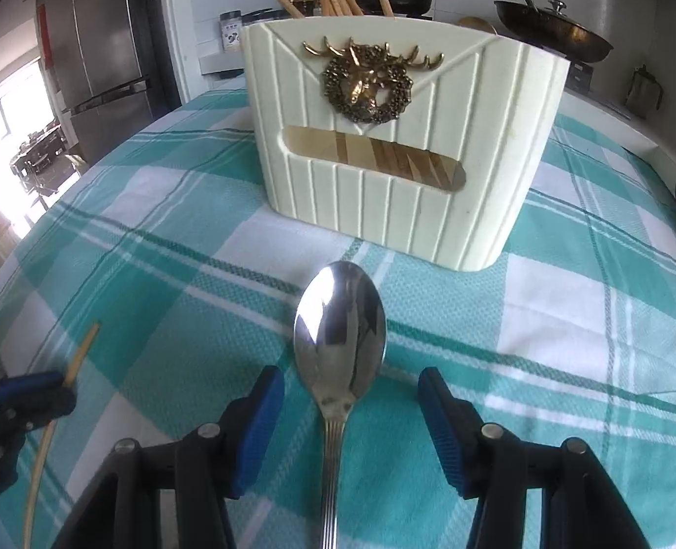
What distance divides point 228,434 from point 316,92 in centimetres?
13.9

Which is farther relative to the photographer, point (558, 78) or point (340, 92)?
point (340, 92)

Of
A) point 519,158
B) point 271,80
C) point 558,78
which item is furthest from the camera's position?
point 271,80

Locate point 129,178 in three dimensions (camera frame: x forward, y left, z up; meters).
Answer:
(0.268, 0.235, 0.111)

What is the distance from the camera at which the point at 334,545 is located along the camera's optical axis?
0.262 feet

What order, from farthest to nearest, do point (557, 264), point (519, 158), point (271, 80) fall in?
point (557, 264) → point (271, 80) → point (519, 158)

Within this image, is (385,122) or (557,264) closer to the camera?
(385,122)

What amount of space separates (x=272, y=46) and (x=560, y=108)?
1.736 feet

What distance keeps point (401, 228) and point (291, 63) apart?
103 mm

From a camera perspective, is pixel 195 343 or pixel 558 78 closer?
pixel 558 78

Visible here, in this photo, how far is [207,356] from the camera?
13.6 cm

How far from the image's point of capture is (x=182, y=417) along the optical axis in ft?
0.38

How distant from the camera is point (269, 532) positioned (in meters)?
0.08

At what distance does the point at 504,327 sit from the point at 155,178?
0.32 m

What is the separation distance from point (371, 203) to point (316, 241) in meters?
0.04

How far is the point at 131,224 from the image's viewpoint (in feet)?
0.69

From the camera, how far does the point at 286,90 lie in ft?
0.41

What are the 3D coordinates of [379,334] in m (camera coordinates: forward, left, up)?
(0.125, -0.017, -0.025)

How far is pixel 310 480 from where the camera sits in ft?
0.33

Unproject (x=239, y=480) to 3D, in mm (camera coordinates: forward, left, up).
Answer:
(61, 26, -52)

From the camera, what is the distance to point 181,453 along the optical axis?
0.201 feet

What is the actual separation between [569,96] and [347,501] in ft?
2.03

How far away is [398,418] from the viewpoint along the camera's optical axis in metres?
0.11
